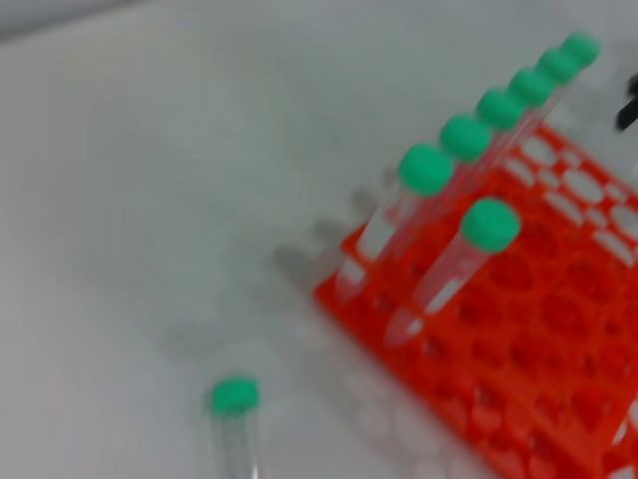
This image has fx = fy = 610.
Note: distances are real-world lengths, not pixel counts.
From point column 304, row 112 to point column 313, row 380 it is 20.0 centimeters.
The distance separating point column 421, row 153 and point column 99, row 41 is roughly 25.7 centimeters.
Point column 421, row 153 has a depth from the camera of 24.9 centimeters.
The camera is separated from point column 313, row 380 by 30.5 centimeters.
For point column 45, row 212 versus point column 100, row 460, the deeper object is point column 45, row 212.
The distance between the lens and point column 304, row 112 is 42.5 centimeters.
